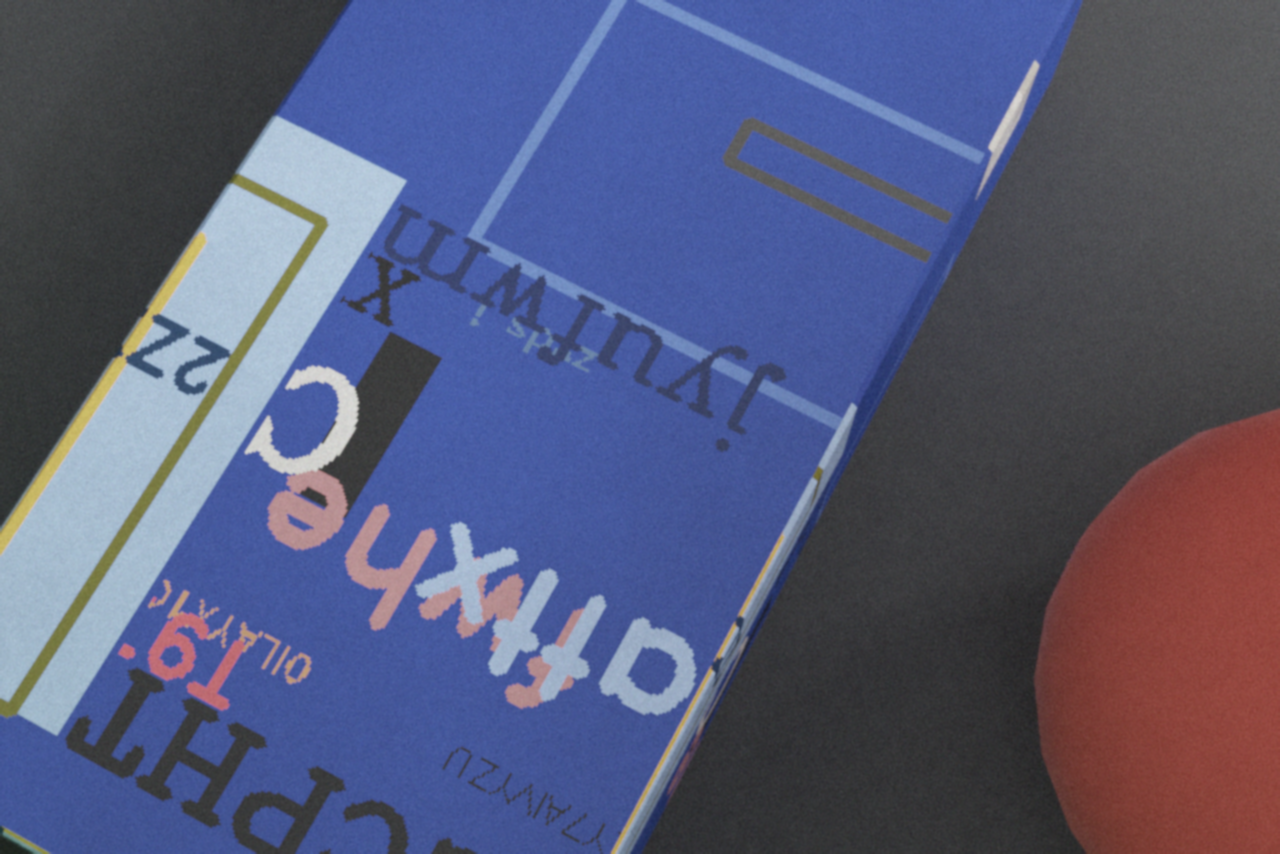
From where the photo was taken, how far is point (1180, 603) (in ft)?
0.830

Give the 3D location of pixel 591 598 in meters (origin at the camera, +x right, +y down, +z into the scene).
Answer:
(-0.006, 0.021, 0.271)

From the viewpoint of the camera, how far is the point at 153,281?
329mm

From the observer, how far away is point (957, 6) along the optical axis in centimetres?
29.9

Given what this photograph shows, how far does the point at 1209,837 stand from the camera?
249mm

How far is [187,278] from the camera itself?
28.4cm

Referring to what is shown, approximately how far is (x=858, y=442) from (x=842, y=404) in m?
0.041

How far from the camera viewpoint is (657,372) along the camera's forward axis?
28.1 cm

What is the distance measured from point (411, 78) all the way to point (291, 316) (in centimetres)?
3.7

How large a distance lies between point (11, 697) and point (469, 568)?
57 mm

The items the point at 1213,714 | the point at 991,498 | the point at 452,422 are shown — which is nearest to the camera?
the point at 1213,714

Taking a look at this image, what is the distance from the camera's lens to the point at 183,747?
0.264m

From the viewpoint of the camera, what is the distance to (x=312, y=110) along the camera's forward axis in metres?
0.292

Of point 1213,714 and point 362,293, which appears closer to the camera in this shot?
point 1213,714

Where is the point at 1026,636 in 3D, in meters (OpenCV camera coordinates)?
(0.055, 0.030, 0.312)

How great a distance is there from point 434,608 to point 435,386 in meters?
0.029

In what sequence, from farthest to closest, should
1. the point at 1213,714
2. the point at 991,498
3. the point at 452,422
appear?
the point at 991,498 → the point at 452,422 → the point at 1213,714

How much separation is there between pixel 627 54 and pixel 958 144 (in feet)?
0.151

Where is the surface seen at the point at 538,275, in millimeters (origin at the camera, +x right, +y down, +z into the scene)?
(-13, -20, 285)

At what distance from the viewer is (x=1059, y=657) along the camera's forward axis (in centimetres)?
26.9

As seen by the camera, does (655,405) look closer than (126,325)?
Yes

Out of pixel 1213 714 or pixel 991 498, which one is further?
pixel 991 498
